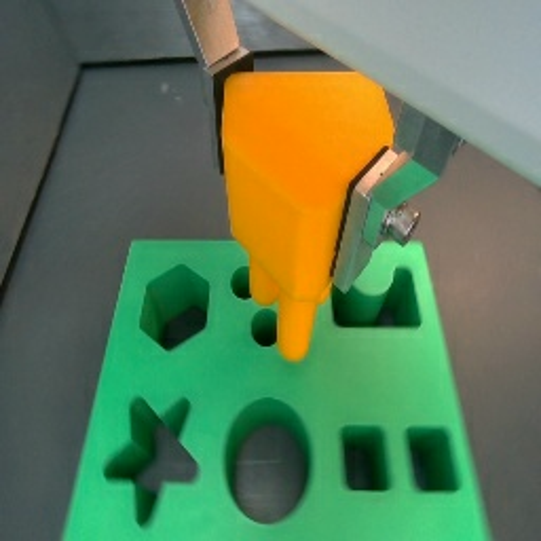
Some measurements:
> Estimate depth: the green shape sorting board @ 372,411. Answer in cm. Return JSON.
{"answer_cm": 20.3}
